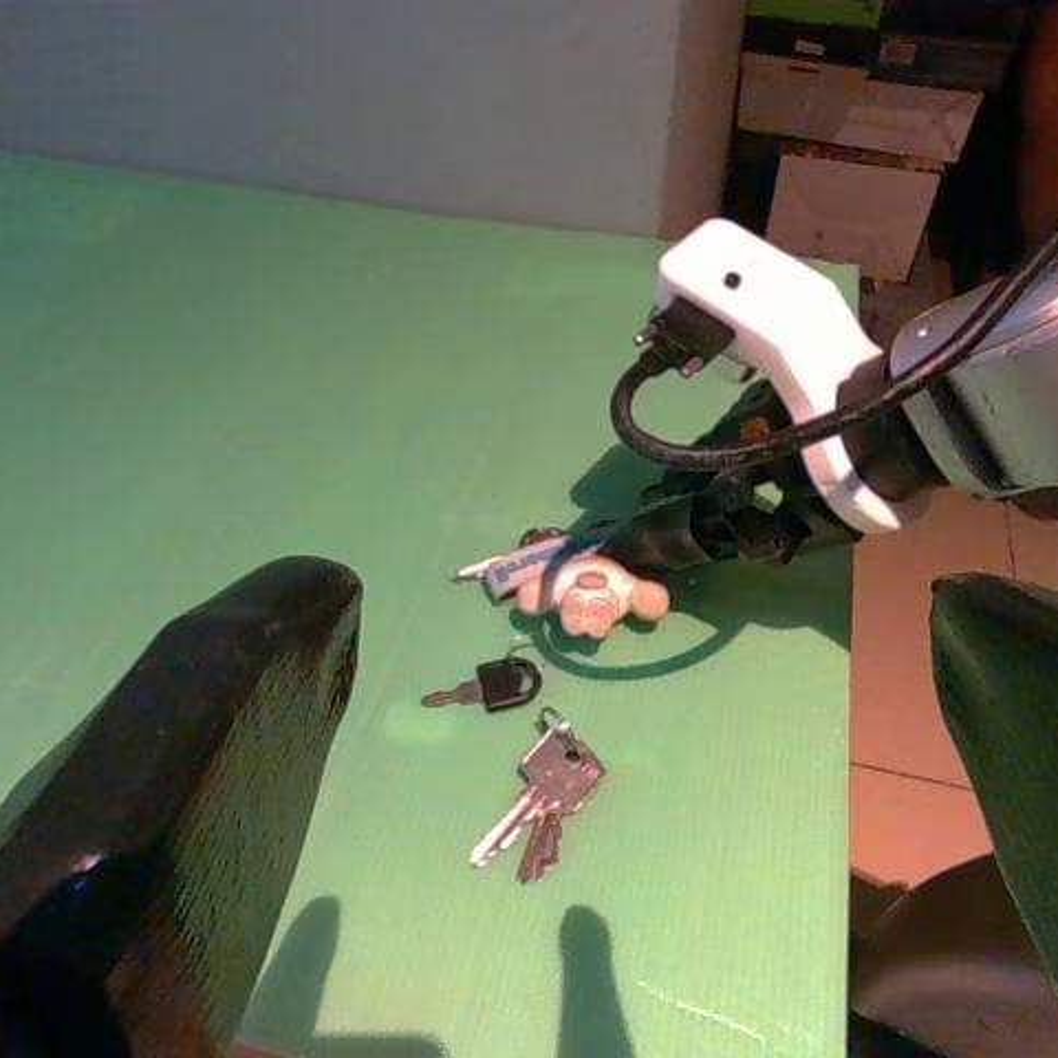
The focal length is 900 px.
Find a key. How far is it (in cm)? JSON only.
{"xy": [510, 682], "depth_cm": 31.0}
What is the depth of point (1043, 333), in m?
0.232
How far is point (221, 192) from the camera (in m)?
0.538
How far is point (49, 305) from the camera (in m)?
0.455
